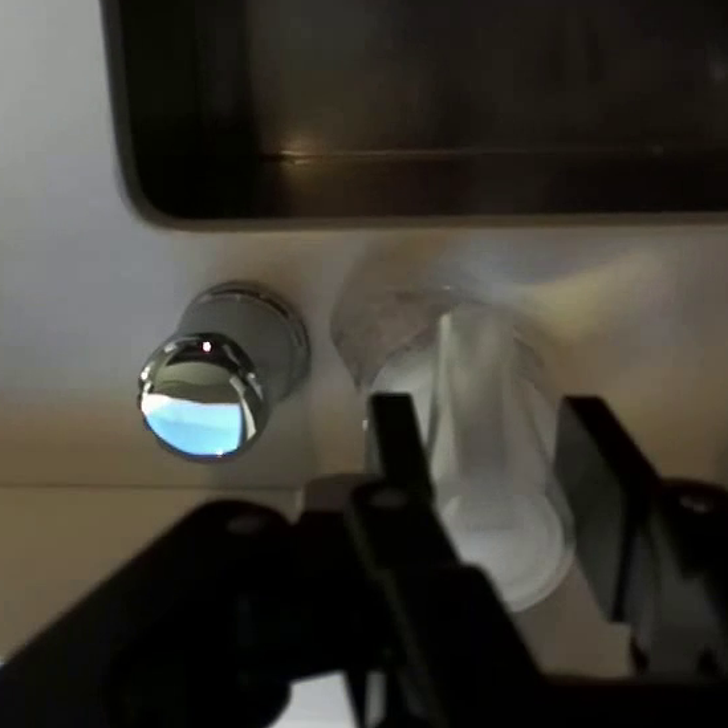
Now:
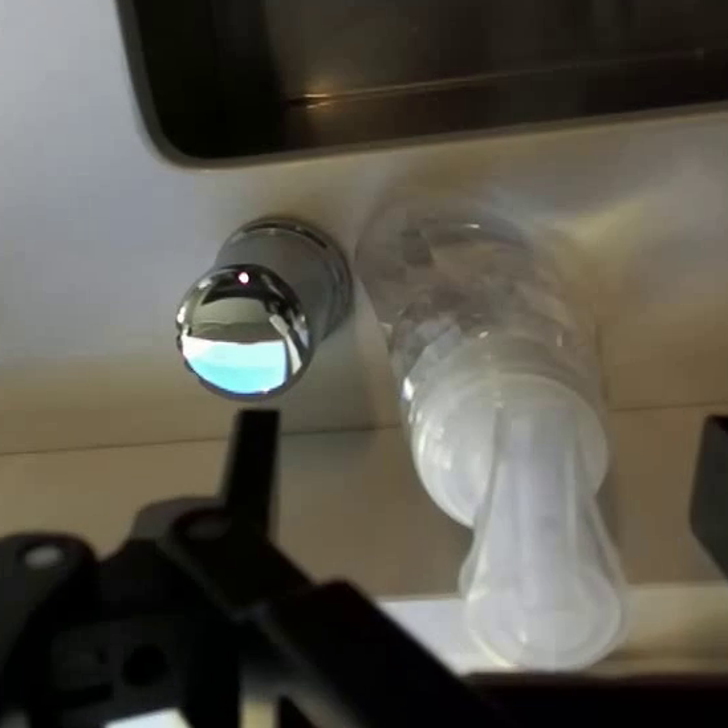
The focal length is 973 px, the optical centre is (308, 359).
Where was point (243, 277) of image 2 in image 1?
[206, 346]
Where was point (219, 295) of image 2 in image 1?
[182, 359]
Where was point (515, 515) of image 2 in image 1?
hidden
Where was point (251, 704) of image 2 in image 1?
on the gripper
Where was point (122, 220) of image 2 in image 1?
[95, 271]
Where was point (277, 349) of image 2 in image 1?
[233, 413]
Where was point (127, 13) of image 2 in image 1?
[118, 78]
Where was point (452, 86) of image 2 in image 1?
[424, 156]
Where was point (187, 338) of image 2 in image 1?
[148, 395]
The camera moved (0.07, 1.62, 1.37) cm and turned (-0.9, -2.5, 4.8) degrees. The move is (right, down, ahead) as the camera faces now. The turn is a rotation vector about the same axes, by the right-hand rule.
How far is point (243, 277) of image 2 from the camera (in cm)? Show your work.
Match in image 1: (206, 346)
Lens distortion: small
Without the rotation = (206, 346) rotated by (0.9, 2.5, -4.8) degrees = (247, 338)
Parallax in y = 338 - 277 = 61 px
Pixels from centre = 338 - 359 = -21 px
Depth = (focal length · move down - pixels from centre · move ahead) / parallax = (973 · 1.62 - (-21) · 1.37) / 61 = (1576.26 - (-28.77)) / 61 = 1605.03 / 61 = 26.3 cm
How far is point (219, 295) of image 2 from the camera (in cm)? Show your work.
Match in image 1: (182, 359)
Lens distortion: small
Without the rotation = (182, 359) rotated by (0.9, 2.5, -4.8) degrees = (225, 352)
Parallax in y = 352 - 295 = 57 px
Pixels from centre = 352 - 359 = -7 px
Depth = (focal length · move down - pixels from centre · move ahead) / parallax = (973 · 1.62 - (-7) · 1.37) / 57 = (1576.26 - (-9.59)) / 57 = 1585.85 / 57 = 27.8 cm
